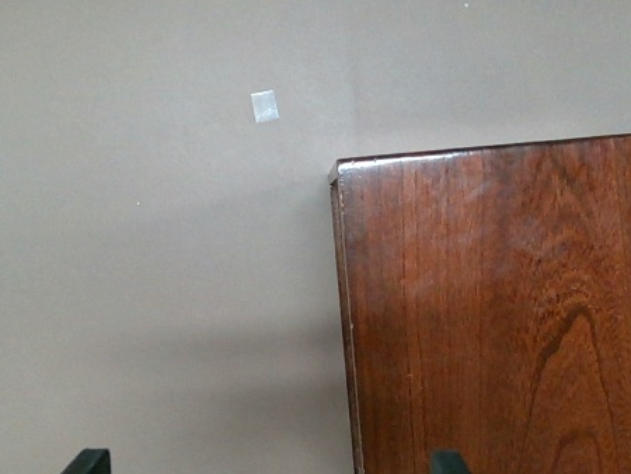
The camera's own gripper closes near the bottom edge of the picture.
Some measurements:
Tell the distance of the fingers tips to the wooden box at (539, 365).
about 10.7 in

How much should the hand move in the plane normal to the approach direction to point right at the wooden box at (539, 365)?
6.8 in to the right; 1.2 in down

